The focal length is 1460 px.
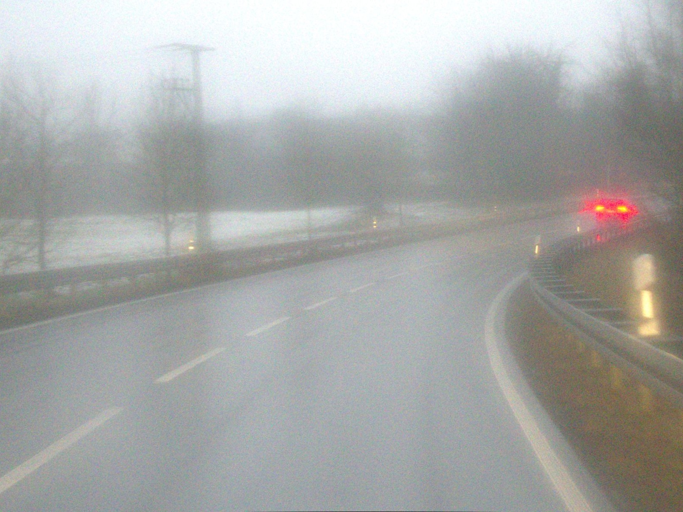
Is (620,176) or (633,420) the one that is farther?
(633,420)

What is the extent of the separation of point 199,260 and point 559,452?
25476 mm

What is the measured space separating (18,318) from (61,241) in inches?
527

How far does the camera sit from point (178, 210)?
4998cm

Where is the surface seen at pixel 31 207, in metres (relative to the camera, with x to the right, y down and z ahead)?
(-7.55, -1.17, 35.79)

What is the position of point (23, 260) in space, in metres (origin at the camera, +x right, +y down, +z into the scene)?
(-7.79, 0.12, 35.91)

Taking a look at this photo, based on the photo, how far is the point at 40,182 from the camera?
35.3 metres

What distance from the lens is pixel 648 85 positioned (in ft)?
113

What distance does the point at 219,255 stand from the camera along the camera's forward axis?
35.1 m

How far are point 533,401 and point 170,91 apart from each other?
38.3 meters

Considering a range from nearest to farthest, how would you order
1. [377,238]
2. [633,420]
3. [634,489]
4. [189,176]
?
1. [634,489]
2. [633,420]
3. [189,176]
4. [377,238]

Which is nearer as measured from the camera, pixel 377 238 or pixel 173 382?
pixel 173 382

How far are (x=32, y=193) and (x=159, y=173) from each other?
14.5 metres

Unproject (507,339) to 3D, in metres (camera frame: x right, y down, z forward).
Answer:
(2.33, 1.16, 20.47)

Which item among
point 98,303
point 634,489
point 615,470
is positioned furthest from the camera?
point 98,303

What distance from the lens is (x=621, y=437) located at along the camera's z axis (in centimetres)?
1105

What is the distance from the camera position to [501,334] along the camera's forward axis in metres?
21.3

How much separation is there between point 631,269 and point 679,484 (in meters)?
1.70

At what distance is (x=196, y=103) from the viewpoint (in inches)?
1986

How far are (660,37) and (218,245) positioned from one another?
38.6 ft

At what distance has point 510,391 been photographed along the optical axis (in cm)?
1433

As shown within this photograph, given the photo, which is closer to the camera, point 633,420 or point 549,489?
point 549,489

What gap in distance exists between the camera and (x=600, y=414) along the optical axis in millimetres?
12500
